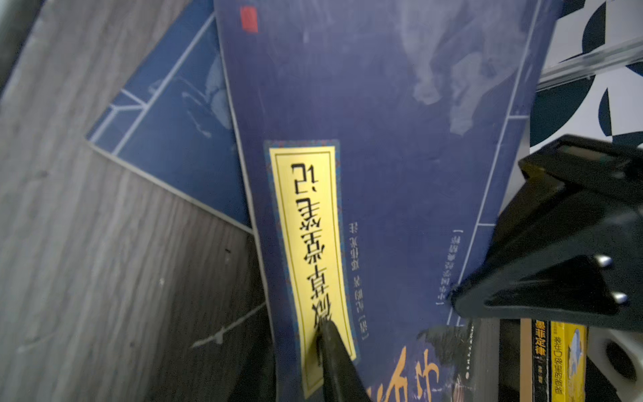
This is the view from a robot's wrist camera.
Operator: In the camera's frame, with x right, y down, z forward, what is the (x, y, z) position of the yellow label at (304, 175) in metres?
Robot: (-0.001, -0.009, 0.075)
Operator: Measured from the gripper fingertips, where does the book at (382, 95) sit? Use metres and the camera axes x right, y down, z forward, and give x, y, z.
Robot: (0.030, -0.089, -0.009)
